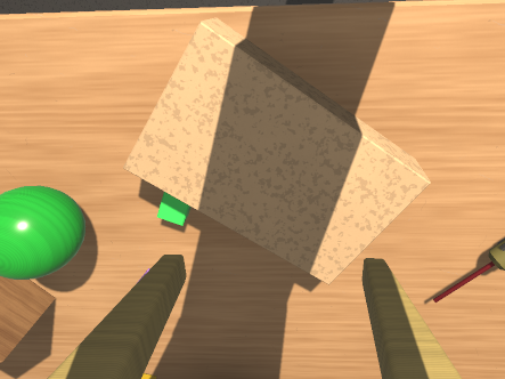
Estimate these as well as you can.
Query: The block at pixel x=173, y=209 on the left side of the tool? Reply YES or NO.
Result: YES
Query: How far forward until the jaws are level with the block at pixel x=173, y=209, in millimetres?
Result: Around 101 mm forward.
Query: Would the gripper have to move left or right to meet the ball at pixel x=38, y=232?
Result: Left, as far as I can tell.
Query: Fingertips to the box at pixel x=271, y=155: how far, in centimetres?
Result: approx 8.0 cm
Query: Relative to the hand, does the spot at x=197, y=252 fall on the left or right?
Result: Confirmed: left.
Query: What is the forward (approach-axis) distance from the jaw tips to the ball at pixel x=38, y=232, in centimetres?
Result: Roughly 6.9 cm ahead of the tips.
